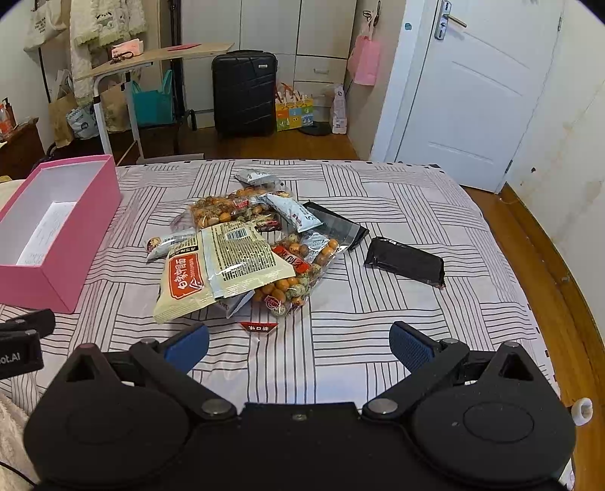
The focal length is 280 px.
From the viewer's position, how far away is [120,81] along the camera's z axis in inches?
45.34

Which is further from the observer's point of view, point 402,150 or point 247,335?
point 402,150

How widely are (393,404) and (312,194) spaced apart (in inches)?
19.42

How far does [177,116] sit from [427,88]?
1392 millimetres

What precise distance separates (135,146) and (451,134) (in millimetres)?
1680

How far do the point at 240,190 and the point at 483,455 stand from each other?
492mm

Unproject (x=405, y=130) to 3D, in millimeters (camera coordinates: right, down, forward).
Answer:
(556, -677, 1273)

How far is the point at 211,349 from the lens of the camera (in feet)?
1.011

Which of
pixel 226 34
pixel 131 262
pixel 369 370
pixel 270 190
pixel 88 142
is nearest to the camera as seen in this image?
pixel 369 370

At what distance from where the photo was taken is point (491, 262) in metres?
0.443

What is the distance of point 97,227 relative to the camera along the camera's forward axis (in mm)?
394

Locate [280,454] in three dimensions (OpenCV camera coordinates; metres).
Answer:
(-0.003, 0.036, 0.043)

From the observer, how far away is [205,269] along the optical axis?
0.293 metres

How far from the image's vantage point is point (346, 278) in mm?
394

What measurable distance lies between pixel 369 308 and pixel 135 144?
1.397m

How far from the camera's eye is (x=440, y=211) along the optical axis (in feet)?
1.731

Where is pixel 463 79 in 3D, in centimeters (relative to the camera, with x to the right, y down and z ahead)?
(83.9, -92.2, 101.6)

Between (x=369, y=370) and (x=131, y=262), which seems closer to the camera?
(x=369, y=370)

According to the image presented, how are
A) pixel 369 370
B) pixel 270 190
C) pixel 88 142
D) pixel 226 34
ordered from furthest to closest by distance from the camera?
1. pixel 88 142
2. pixel 226 34
3. pixel 270 190
4. pixel 369 370

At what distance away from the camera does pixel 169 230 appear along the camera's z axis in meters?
0.443

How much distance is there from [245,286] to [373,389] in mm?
182

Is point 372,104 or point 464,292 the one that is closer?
point 464,292

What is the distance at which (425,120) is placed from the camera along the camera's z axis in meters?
1.222
